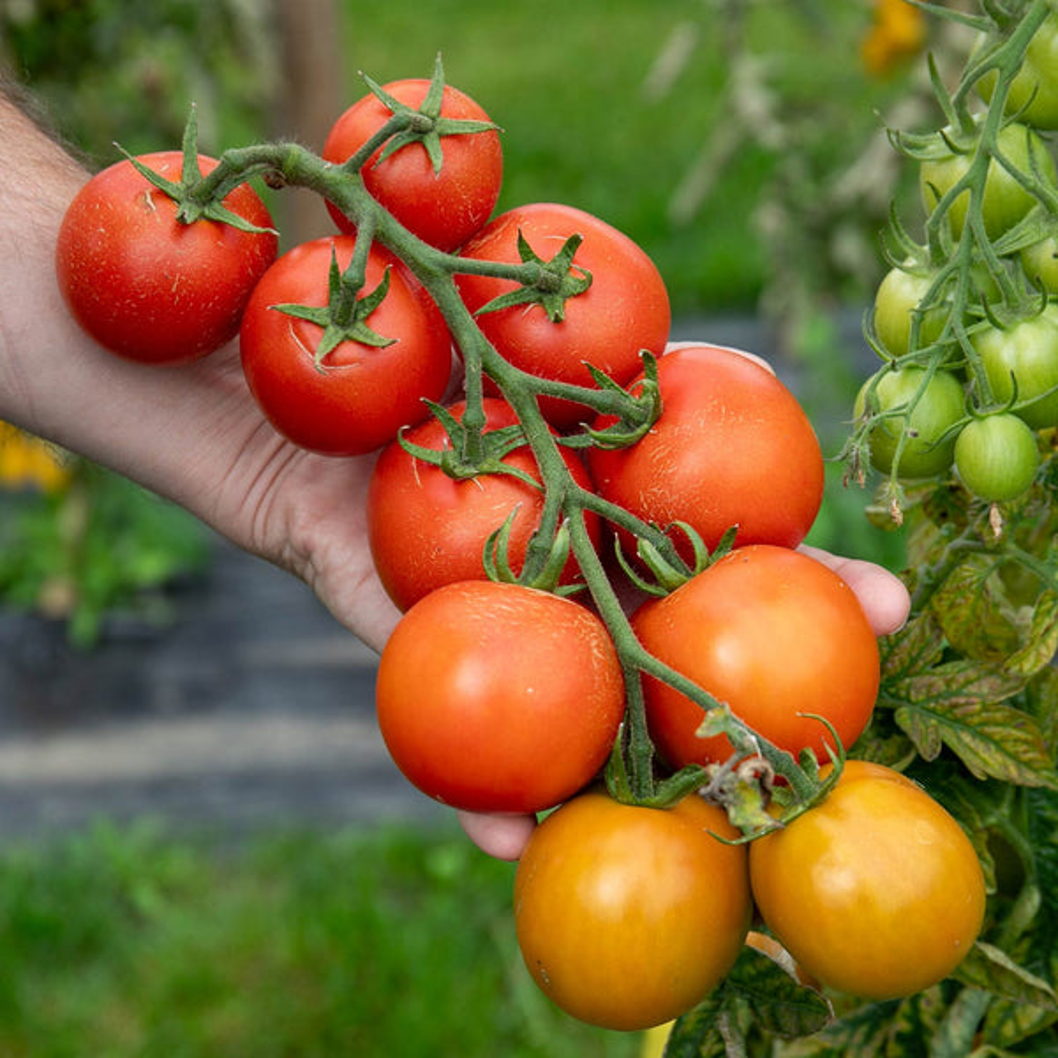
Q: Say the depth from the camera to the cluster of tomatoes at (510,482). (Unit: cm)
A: 50.4
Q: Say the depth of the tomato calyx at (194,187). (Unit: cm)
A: 52.4
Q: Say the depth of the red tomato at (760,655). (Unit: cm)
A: 45.9
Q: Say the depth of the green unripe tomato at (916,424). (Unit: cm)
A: 45.9
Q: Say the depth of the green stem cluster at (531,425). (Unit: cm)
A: 49.7
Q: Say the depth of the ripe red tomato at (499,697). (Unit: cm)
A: 45.5
